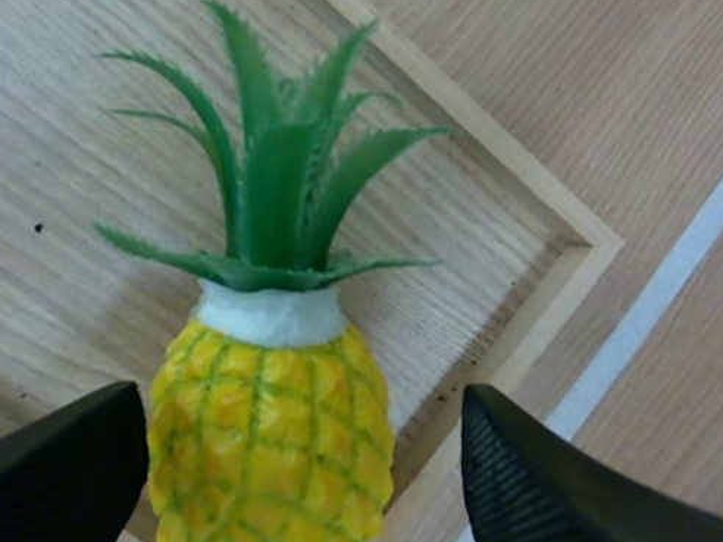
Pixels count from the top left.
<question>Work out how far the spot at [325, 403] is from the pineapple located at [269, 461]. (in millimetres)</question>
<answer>16 mm.</answer>
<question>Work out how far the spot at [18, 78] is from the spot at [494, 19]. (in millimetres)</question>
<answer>144 mm.</answer>
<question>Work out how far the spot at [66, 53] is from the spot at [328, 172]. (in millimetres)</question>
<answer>89 mm.</answer>
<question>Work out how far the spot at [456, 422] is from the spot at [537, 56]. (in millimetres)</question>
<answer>122 mm.</answer>
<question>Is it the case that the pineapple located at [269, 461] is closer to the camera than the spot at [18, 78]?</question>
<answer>Yes.</answer>
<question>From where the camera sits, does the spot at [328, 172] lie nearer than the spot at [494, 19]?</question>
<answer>Yes.</answer>
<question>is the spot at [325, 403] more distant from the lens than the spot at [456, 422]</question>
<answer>No.</answer>
